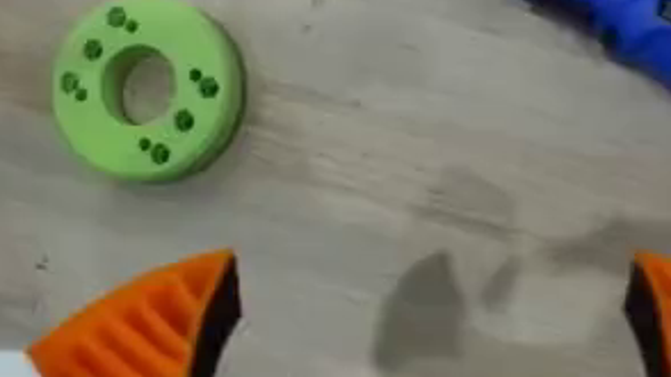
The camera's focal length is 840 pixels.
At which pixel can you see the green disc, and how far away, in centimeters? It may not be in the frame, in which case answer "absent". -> column 144, row 85, 41.4 centimeters
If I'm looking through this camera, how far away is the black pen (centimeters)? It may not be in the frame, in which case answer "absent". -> absent
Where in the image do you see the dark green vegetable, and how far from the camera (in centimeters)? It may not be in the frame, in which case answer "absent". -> absent
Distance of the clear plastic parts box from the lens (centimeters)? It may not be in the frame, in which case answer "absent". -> absent
